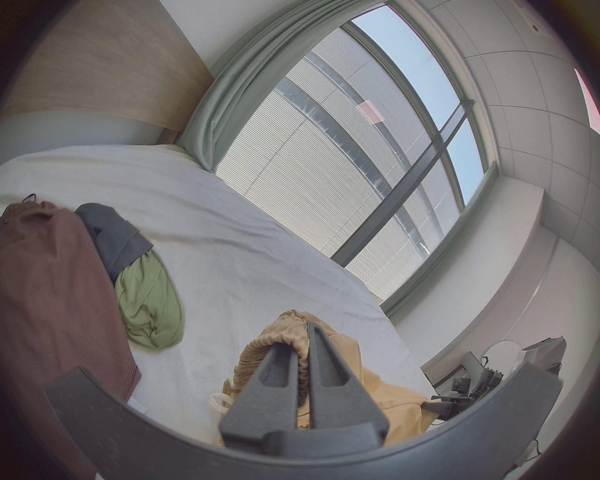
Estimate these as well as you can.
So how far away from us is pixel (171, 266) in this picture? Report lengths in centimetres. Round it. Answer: 26 centimetres, roughly.
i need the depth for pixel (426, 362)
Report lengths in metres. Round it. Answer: Maybe 1.19 metres.
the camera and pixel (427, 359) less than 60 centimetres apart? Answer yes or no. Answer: No.
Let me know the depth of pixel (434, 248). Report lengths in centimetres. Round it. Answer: Close to 159 centimetres.
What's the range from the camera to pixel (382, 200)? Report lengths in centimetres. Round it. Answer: Its depth is about 142 centimetres.
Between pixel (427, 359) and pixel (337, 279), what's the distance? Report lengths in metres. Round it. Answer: About 1.53 metres.
